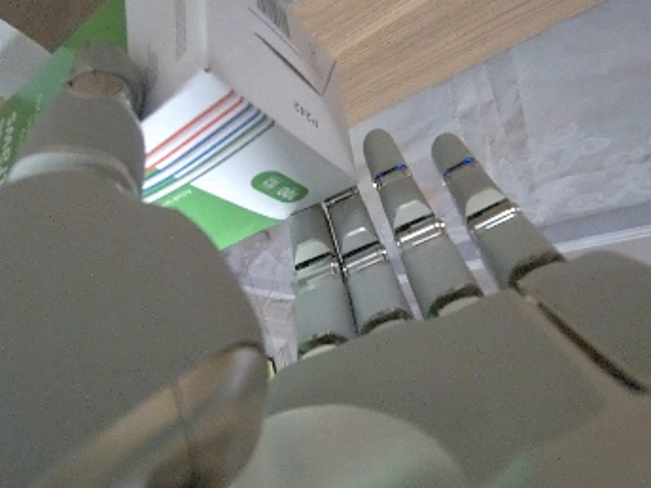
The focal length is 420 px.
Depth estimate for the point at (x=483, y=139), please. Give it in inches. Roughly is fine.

18 in

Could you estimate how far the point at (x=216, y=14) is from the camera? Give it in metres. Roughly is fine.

0.10 m

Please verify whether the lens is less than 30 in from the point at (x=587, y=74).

yes

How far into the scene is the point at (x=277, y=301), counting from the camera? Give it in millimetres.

651 mm

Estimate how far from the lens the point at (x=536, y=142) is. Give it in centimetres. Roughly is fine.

43 cm

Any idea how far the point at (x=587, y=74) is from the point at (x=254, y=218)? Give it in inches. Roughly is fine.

16 in

